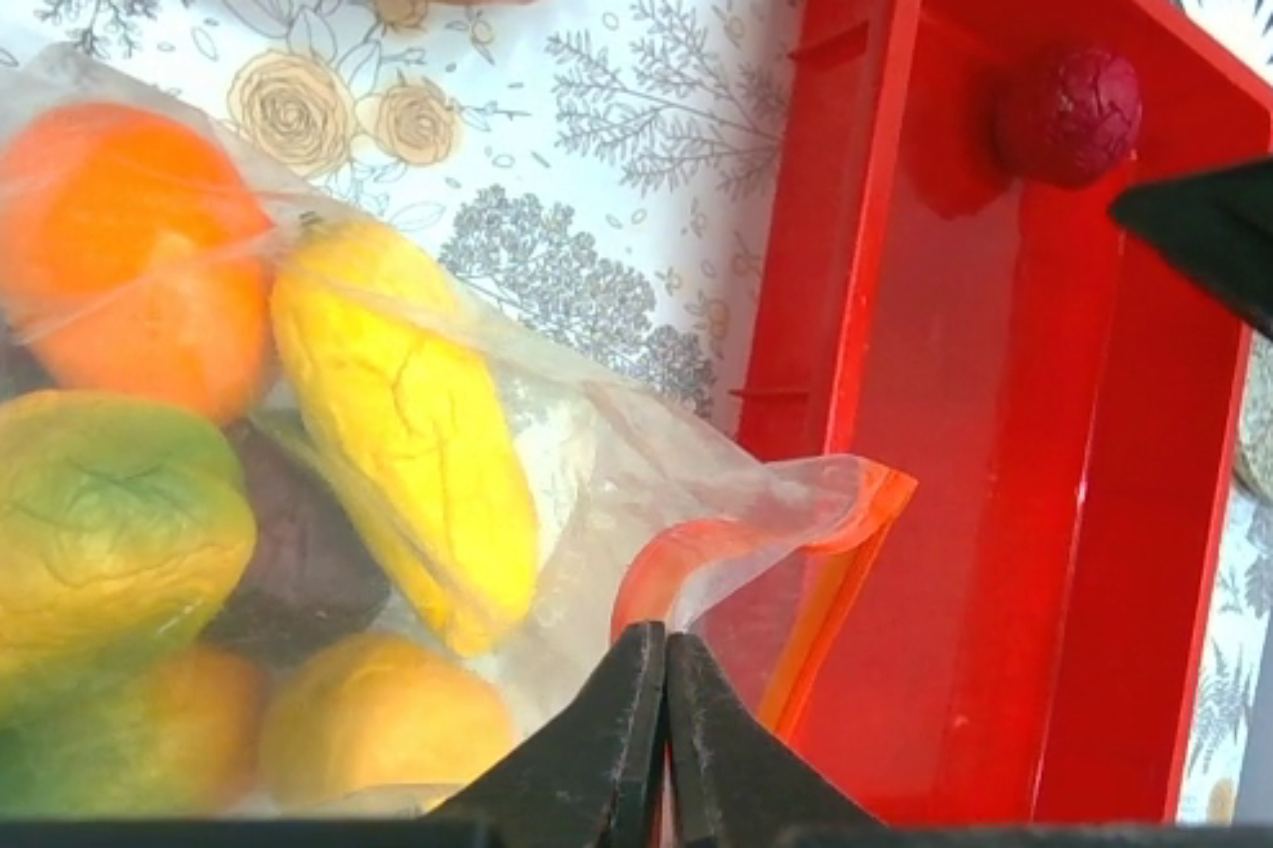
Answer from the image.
Q: The dark red fruit at 1068,109 — how wide is it in reality in mm? Tell me briefly.
A: Close to 65 mm.
Q: How long is the mango at 398,400 in actual size in mm? Answer in a sentence.
A: My estimate is 116 mm.
Q: How far apart, point to point, are the food at 65,537 and the tray at 965,328 in mm? Answer in a sentence.
A: The distance is about 418 mm.
Q: Seen from the camera, which is farther off, the mango at 398,400 or the dark red fruit at 1068,109? Answer in a sentence.
A: It's the dark red fruit.
Q: Please check if the mango at 398,400's width goes beyond 100 mm. Answer yes or no.
A: no
Q: Is it the food at 65,537 or the tray at 965,328 that's closer to the camera? Tell me briefly.
A: The food.
